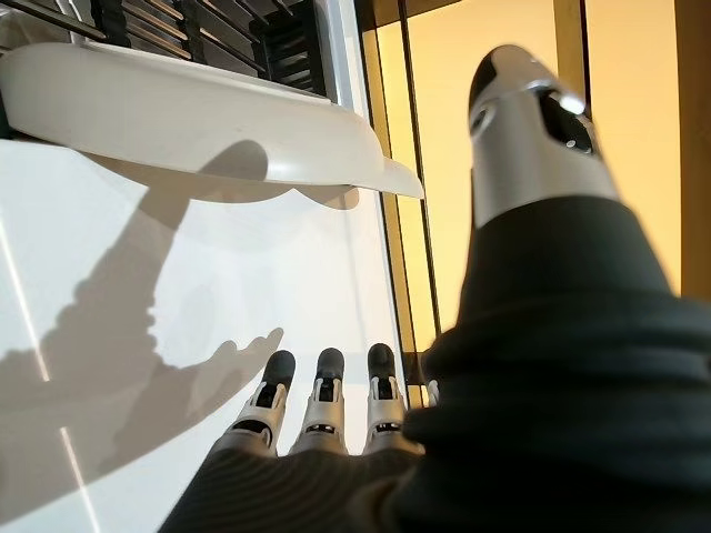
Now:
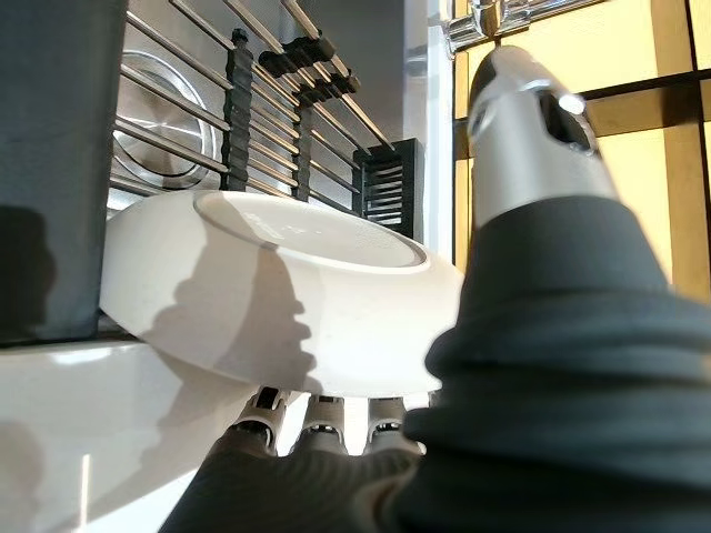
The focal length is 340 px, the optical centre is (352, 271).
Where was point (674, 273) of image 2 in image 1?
hidden
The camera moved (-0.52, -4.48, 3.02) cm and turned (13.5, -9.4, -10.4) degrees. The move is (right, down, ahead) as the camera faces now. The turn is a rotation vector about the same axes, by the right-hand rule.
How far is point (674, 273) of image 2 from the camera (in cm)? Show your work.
Match in image 1: hidden, so can't triangulate
Depth ≈ 46.1 cm
